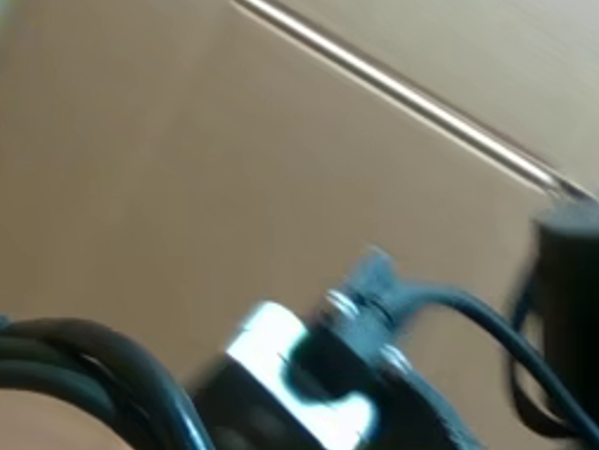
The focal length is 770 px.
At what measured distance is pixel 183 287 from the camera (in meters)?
0.846

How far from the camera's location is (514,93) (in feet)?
2.631

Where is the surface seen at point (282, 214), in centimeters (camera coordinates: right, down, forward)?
(-1.9, -1.0, 83.0)

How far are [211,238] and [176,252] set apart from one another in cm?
4.3

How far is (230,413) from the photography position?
196 mm

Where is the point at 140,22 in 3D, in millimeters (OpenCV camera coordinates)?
(-168, -211, 826)

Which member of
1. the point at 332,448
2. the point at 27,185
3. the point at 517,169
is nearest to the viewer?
the point at 332,448

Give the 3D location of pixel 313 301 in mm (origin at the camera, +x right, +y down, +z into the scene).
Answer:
(14, 84, 830)

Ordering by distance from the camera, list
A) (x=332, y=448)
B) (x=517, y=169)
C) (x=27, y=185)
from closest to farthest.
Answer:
1. (x=332, y=448)
2. (x=517, y=169)
3. (x=27, y=185)

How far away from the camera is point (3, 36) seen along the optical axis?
33.18 inches

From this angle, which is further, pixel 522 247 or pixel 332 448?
pixel 522 247

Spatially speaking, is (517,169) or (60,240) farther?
(60,240)

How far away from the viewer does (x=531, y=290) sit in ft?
0.783

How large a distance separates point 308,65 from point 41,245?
1.169 ft

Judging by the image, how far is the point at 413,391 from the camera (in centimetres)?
19.0

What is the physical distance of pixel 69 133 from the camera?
2.780 ft

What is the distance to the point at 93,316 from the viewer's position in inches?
33.77

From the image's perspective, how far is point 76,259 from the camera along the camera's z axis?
856mm

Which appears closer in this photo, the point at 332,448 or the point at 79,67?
the point at 332,448

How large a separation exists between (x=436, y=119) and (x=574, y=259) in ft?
1.972

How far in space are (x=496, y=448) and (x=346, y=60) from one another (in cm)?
43.7

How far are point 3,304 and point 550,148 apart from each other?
62.1 centimetres

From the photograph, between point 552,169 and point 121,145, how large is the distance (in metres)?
0.453
